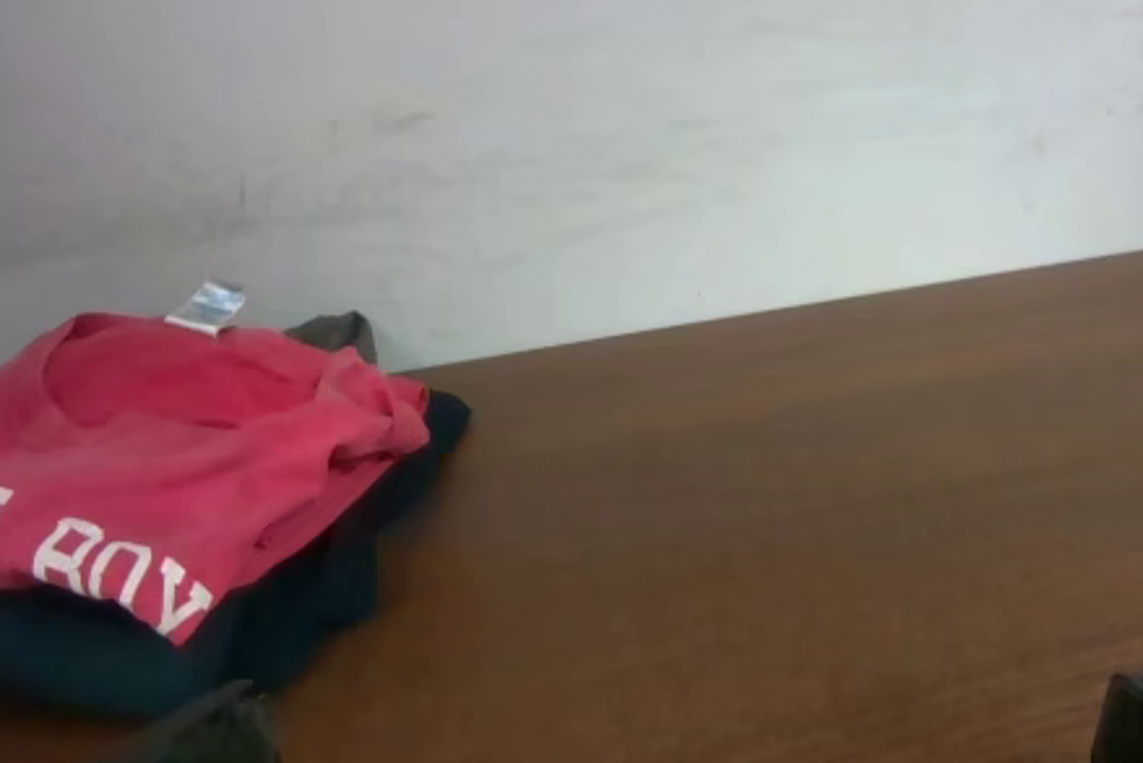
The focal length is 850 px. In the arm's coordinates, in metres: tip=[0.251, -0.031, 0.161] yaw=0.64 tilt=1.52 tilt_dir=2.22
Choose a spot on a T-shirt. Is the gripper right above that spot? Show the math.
T-shirt: pixel (105, 485)
Where the gripper would land: below the picture
Offset right in the picture ≈ -0.239 m
Offset up in the picture ≈ 0.209 m
Picture right, in the arm's axes = (cos(yaw), sin(yaw)) = (cos(0.64), sin(0.64)) = (0.802, 0.597)
Picture up, in the arm's axes = (-sin(yaw), cos(yaw)) = (-0.597, 0.802)
Move = offset right × picture right + offset up × picture up = -0.239 × (0.802, 0.597) + 0.209 × (-0.597, 0.802) = (-0.316, 0.025) m
Goal = tip + move = (0.251, -0.031) + (-0.316, 0.025) = (-0.065, -0.006) m
Distance to move = √((-0.316)² + 0.025²) = 0.317 m
Lined up (within 0.02 m)? 0.317 ≥ 0.02, so no
